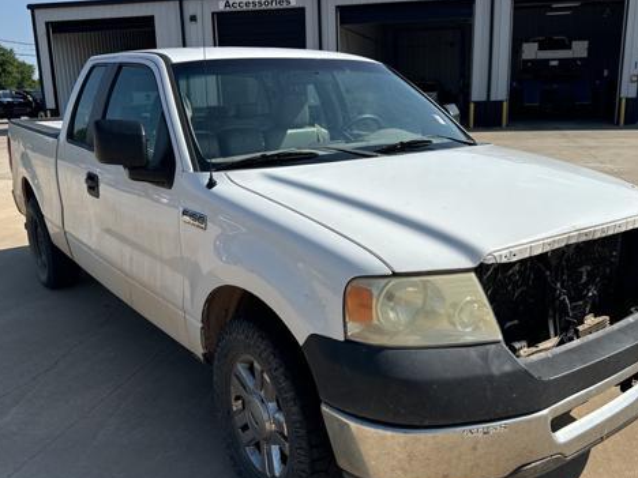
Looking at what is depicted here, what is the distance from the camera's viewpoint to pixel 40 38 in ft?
88.3

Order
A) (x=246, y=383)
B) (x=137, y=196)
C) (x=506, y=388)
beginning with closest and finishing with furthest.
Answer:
(x=506, y=388) → (x=246, y=383) → (x=137, y=196)

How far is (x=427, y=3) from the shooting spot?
23.8m

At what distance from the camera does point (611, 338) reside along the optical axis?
2377 millimetres

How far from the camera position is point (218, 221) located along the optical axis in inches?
105

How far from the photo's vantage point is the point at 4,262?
6.67m

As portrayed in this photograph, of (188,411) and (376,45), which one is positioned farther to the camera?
(376,45)

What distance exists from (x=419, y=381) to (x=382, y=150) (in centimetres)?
155

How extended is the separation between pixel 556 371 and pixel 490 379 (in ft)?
0.95

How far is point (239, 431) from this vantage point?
2.78 metres

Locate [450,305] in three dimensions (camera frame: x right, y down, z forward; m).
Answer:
(0.41, 0.21, 2.06)

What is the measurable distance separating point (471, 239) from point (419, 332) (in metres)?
0.35

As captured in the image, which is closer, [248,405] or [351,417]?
[351,417]

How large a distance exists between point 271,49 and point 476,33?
69.1ft

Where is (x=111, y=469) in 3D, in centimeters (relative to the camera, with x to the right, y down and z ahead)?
(-94, 104, 304)

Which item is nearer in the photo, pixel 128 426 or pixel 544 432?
pixel 544 432

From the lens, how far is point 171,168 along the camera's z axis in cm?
306

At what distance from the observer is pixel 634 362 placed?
238 cm

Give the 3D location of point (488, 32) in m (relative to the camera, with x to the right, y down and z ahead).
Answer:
(5.87, -7.16, 23.20)

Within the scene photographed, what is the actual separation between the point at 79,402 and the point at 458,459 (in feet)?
7.92

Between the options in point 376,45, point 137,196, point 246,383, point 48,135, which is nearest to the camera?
point 246,383

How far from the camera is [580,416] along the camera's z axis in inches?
92.3

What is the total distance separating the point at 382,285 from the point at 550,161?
6.02ft
